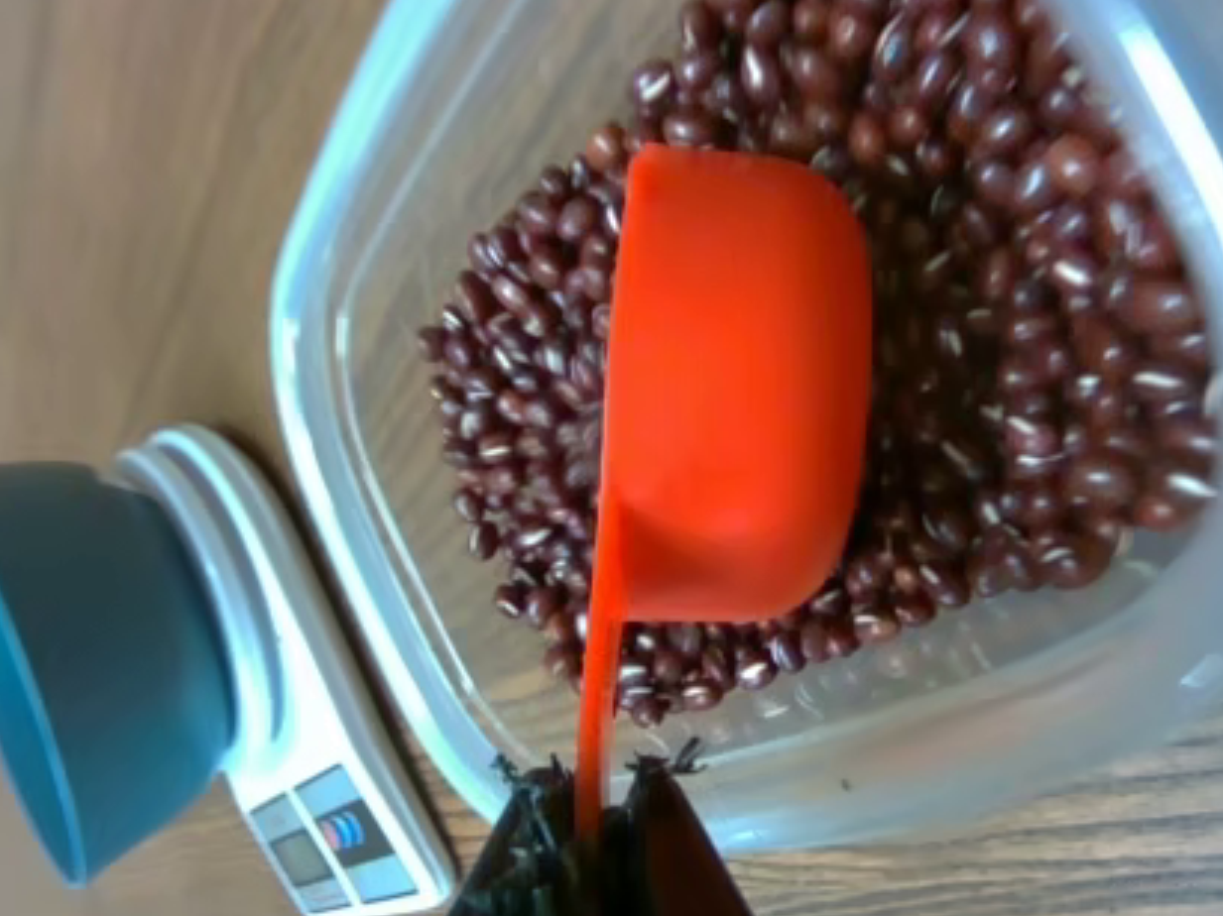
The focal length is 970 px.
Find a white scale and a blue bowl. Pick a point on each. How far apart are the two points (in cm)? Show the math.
White scale: pixel (331, 810), depth ≈ 37.4 cm
Blue bowl: pixel (75, 605), depth ≈ 31.3 cm
Gap in the image plane ≈ 11.0 cm
Depth gap = 37.4 - 31.3 = 6.1 cm
Straight-line distance = √(gap in the image plane² + depth gap²) = √(11.0² + 6.1²) = 12.6 cm
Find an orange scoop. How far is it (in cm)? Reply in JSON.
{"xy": [742, 275], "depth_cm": 10.5}
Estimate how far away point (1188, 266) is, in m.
0.099
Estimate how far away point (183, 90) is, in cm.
35.7
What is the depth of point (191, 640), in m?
0.341
